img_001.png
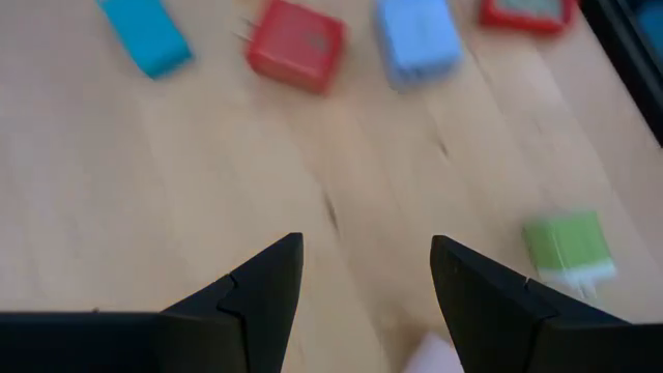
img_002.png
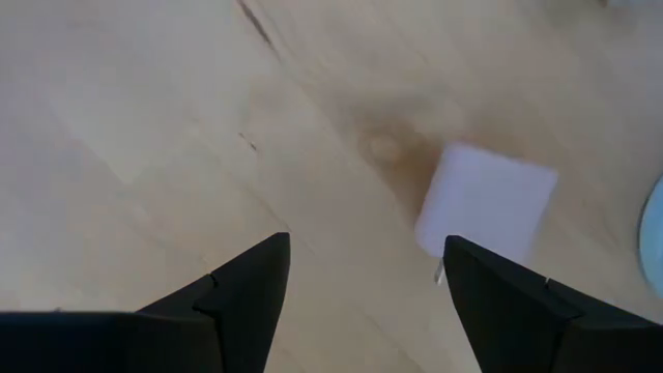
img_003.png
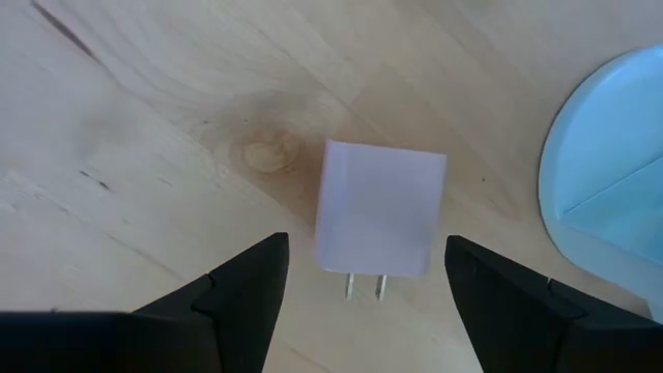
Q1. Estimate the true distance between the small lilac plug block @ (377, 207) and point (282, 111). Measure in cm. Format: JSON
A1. {"answer_cm": 5.1}

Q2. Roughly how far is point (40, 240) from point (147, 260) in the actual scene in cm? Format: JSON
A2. {"answer_cm": 3.8}

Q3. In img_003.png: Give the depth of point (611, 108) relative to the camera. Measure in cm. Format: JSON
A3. {"answer_cm": 13.2}

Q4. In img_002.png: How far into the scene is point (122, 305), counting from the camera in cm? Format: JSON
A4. {"answer_cm": 17.2}

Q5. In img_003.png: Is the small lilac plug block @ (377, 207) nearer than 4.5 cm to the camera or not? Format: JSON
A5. {"answer": false}

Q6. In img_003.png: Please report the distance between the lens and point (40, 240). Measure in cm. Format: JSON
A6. {"answer_cm": 12.2}

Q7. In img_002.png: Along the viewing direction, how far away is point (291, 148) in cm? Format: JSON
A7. {"answer_cm": 15.2}

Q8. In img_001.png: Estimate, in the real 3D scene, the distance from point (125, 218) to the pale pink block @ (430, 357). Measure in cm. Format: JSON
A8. {"answer_cm": 22.0}

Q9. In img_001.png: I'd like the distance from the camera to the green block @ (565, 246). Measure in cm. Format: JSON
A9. {"answer_cm": 19.3}

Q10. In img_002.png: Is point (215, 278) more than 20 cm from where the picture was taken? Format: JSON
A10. {"answer": false}

